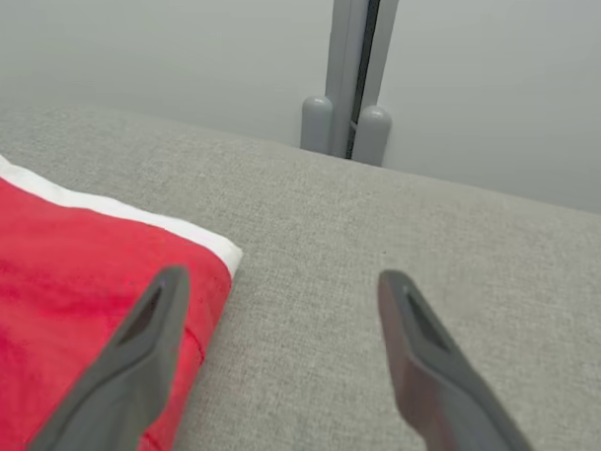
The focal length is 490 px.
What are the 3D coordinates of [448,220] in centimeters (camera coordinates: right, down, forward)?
(8.8, -0.3, 29.2)

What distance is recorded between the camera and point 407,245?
0.883 ft

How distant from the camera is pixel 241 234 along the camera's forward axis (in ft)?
0.862

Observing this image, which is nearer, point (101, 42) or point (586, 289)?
point (586, 289)

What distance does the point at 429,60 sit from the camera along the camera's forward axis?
1.757 ft

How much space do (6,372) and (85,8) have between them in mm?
584

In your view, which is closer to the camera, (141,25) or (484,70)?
(484,70)

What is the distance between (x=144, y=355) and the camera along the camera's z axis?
0.256ft

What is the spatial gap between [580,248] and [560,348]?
84mm

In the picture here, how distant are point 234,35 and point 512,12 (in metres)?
0.299

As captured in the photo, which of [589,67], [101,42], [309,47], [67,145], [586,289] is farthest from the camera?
[101,42]

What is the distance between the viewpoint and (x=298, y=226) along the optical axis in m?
0.271

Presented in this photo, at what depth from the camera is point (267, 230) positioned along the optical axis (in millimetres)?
268

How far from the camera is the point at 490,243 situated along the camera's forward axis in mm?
278

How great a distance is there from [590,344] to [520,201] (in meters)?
0.116

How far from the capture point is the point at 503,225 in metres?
0.295

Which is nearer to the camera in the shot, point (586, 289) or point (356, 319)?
point (356, 319)

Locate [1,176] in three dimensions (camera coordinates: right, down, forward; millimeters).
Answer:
(-129, -22, 207)

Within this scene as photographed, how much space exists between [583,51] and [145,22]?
1.597ft

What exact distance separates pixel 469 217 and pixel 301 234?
107 mm

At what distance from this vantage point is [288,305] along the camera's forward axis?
0.751ft

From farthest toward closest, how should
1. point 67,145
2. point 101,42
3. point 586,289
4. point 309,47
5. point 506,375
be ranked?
point 101,42, point 309,47, point 67,145, point 586,289, point 506,375

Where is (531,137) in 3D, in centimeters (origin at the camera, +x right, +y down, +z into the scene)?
(25.9, -9.9, 55.7)
